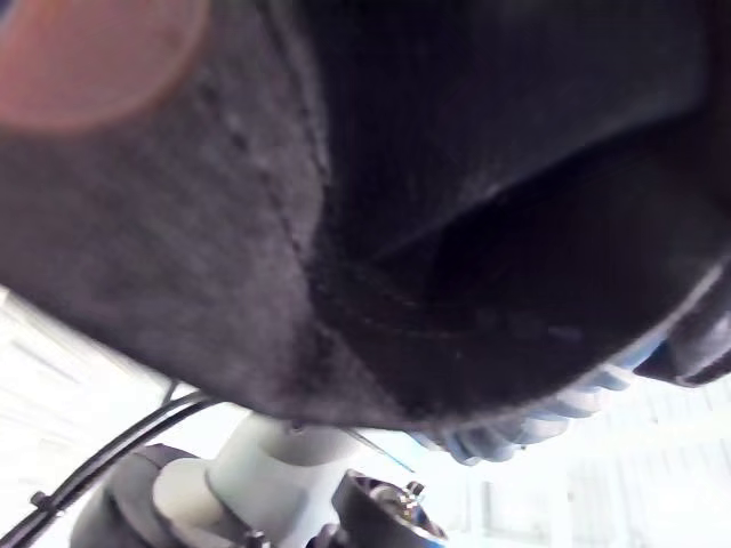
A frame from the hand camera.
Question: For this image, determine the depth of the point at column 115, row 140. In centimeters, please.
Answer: 6.7cm.

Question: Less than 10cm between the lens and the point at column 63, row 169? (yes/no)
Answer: Yes.

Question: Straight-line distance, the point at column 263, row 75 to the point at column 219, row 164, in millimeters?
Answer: 21mm.

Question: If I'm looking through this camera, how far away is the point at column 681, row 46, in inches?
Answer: 2.5in.

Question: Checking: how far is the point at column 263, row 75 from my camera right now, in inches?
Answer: 2.9in.

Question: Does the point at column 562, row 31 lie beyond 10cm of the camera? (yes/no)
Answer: No.

